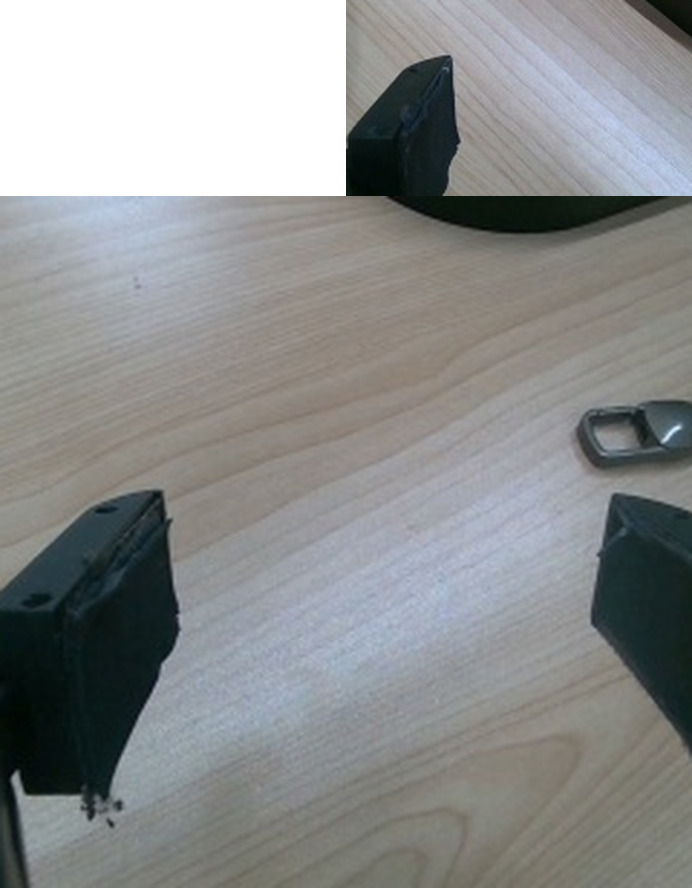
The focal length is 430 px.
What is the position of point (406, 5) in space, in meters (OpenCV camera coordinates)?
(-0.056, -0.047, 0.216)

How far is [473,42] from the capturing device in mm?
210

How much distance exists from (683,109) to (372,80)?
0.15 meters

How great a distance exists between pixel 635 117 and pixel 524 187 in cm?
6.0

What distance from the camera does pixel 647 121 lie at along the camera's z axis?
198 mm

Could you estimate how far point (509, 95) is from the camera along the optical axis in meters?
0.20

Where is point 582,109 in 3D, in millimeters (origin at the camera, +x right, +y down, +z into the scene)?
(30, 5, 201)

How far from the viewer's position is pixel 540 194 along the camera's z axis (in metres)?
0.19

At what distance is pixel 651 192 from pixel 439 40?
0.399 ft

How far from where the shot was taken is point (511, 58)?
8.18 inches

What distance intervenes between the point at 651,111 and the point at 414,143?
0.489 ft

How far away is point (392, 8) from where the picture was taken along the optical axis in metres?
0.22

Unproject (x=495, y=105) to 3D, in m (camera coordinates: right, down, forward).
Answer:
(-0.011, 0.003, 0.203)

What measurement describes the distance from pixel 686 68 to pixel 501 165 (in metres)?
0.10

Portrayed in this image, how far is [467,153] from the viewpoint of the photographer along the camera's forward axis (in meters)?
0.20

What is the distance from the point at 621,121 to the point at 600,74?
0.03 m

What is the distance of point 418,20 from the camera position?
0.702 feet

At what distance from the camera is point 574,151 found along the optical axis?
0.20m
